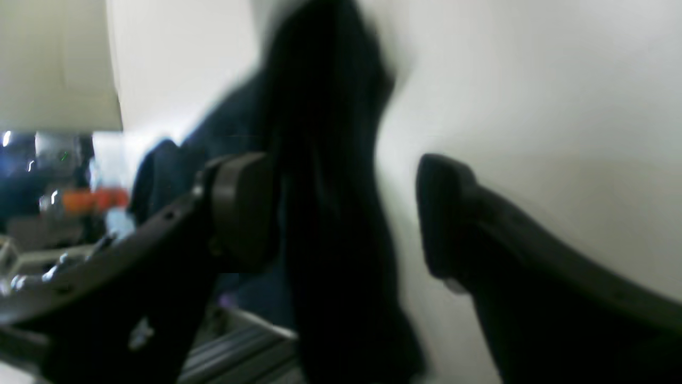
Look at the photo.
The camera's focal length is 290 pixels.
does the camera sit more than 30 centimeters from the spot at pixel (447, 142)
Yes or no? no
